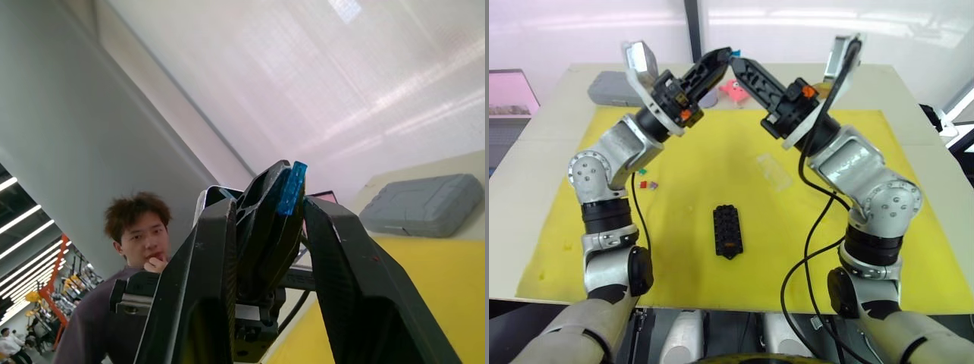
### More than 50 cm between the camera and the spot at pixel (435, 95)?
Yes

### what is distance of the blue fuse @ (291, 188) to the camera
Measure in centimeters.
9.5 cm

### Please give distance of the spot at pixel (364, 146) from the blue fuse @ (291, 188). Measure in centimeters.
94.9 cm

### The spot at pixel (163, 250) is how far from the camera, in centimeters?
90.6 cm

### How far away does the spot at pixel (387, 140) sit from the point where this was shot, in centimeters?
89.0 cm

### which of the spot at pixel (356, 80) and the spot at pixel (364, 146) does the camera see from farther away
The spot at pixel (364, 146)

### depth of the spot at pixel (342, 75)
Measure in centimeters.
84.7 cm

